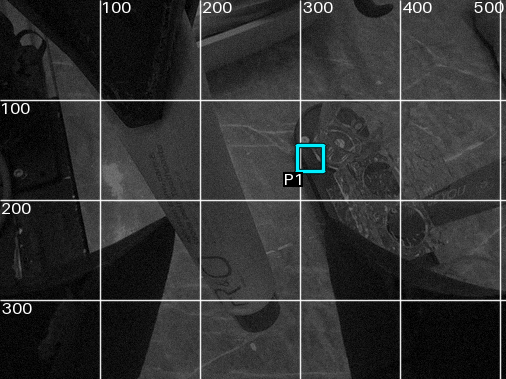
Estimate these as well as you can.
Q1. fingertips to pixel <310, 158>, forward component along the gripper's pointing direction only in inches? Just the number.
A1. 7.3

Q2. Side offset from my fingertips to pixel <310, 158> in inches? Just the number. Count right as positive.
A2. +2.6

